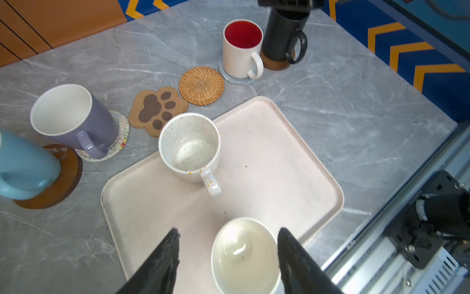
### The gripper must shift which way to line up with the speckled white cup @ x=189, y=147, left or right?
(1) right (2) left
2

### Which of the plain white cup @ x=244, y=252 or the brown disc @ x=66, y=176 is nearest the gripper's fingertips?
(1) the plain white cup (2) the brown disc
1

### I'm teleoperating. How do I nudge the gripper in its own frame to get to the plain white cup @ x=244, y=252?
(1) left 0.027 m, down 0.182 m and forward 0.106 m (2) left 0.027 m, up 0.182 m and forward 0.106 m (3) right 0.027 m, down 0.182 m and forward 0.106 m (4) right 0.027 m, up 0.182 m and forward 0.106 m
3

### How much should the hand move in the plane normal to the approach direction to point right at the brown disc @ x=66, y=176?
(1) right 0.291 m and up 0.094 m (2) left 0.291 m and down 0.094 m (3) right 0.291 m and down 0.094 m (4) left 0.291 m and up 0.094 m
2

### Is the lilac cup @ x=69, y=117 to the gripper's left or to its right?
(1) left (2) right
1

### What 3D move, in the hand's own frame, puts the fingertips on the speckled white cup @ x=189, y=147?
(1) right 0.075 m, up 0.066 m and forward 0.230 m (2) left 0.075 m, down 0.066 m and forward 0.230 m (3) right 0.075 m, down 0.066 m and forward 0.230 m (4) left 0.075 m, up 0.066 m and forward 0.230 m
2

